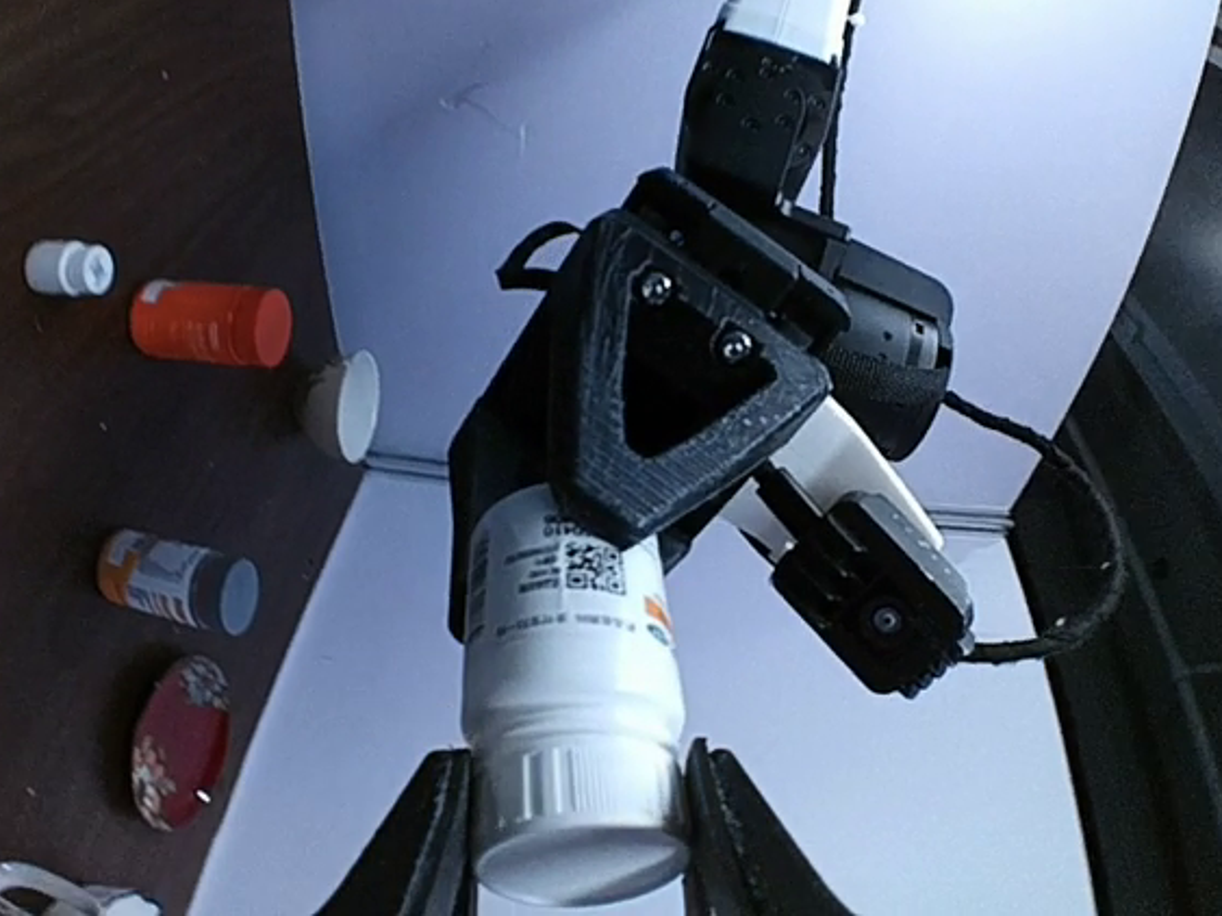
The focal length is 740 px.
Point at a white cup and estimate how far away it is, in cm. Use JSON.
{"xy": [337, 415], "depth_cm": 69.5}
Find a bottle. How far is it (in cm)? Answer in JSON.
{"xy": [569, 689], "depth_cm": 8.8}
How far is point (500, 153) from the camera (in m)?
0.724
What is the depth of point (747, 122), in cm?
25.0
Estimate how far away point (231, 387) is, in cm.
59.0
